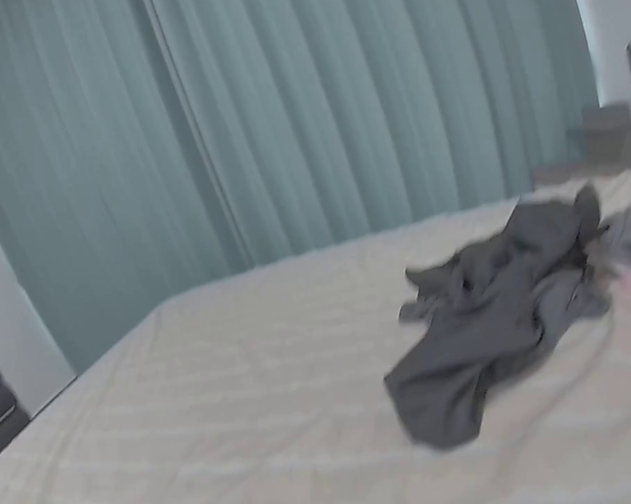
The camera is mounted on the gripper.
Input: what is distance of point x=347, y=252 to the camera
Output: The scene depth at point x=347, y=252 is 117 cm.
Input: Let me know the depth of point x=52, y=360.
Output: Along the camera's viewing axis, point x=52, y=360 is 208 cm out.
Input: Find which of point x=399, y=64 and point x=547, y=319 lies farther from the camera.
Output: Given point x=399, y=64 and point x=547, y=319, the farther one from the lens is point x=399, y=64.
